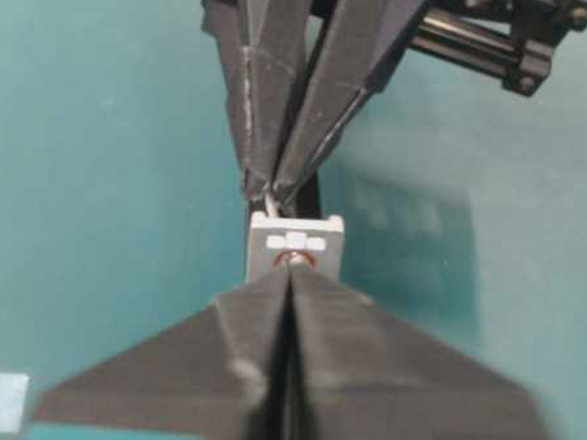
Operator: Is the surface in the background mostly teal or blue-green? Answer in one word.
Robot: Yes
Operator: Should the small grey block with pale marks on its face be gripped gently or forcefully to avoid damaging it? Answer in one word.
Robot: Gently
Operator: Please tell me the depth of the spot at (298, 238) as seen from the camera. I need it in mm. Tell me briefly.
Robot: Maybe 182 mm.
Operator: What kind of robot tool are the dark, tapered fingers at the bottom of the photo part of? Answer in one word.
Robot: Gripper
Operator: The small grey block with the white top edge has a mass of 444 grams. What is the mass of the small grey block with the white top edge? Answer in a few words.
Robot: 444 grams
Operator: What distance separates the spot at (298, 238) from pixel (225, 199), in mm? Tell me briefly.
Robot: Roughly 93 mm in a straight line.
